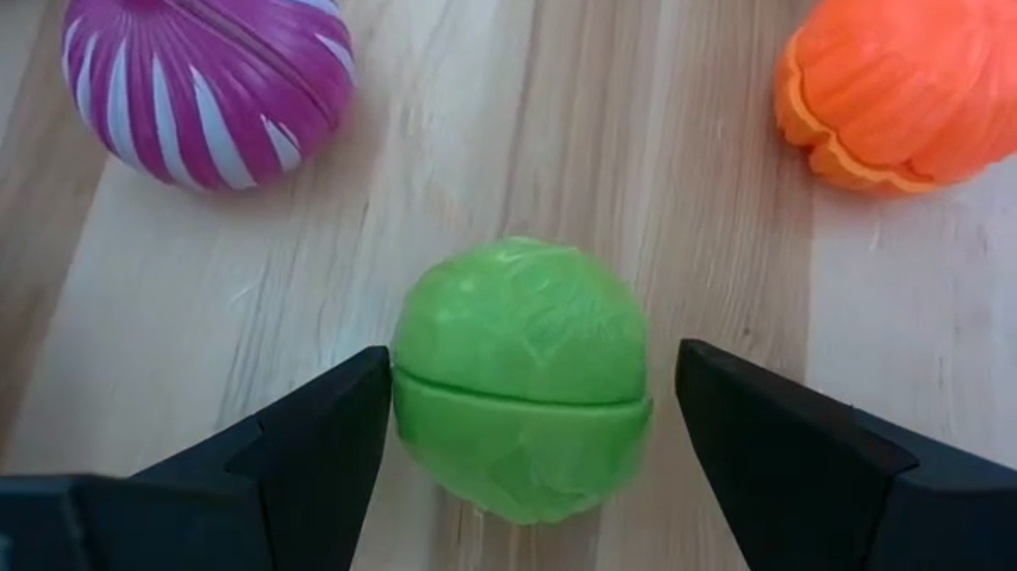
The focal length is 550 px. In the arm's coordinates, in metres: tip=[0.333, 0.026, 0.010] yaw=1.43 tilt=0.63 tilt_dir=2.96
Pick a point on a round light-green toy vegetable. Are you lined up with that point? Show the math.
Round light-green toy vegetable: at (521, 376)
Where the gripper would land if lowered straight down: (531, 367)
Gap right in the image: about -0.004 m
Gap up in the image: about -0.005 m
Image right, in the arm's axes = (cos(yaw), sin(yaw)) = (cos(1.43), sin(1.43)) = (0.140, 0.990)
Image up, in the arm's axes = (-sin(yaw), cos(yaw)) = (-0.990, 0.140)
Move = gap right * image right + gap up * image up = -0.004 * (0.140, 0.990) + (-0.005) * (-0.990, 0.140) = (0.004, -0.005) m
Goal = tip + move = (0.333, 0.026) + (0.004, -0.005) = (0.337, 0.021) m
Length of the move = sqrt(0.004^2 + (-0.005)^2) = 0.006 m
Lined up (within 0.02 m)? 0.006 < 0.02, so yes
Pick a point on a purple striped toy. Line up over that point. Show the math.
Purple striped toy: at (212, 66)
Where the gripper would land if lowered straight down: (531, 367)
Gap right in the image: about -0.057 m
Gap up in the image: about 0.048 m
Image right, in the arm's axes = (cos(yaw), sin(yaw)) = (cos(1.43), sin(1.43)) = (0.140, 0.990)
Image up, in the arm's axes = (-sin(yaw), cos(yaw)) = (-0.990, 0.140)
Move = gap right * image right + gap up * image up = -0.057 * (0.140, 0.990) + 0.048 * (-0.990, 0.140) = (-0.056, -0.050) m
Goal = tip + move = (0.333, 0.026) + (-0.056, -0.050) = (0.277, -0.024) m
Length of the move = sqrt((-0.056)^2 + (-0.050)^2) = 0.075 m
Lined up before the move (within 0.02 m)? 0.075 >= 0.02, so no
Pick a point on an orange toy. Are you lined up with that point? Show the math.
Orange toy: at (907, 70)
Where the gripper would land if lowered straight down: (531, 367)
Gap right in the image: about 0.074 m
Gap up in the image: about 0.056 m
Image right, in the arm's axes = (cos(yaw), sin(yaw)) = (cos(1.43), sin(1.43)) = (0.140, 0.990)
Image up, in the arm's axes = (-sin(yaw), cos(yaw)) = (-0.990, 0.140)
Move = gap right * image right + gap up * image up = 0.074 * (0.140, 0.990) + 0.056 * (-0.990, 0.140) = (-0.045, 0.081) m
Goal = tip + move = (0.333, 0.026) + (-0.045, 0.081) = (0.288, 0.107) m
Length of the move = sqrt((-0.045)^2 + 0.081^2) = 0.093 m
Lined up (within 0.02 m)? 0.093 >= 0.02, so no
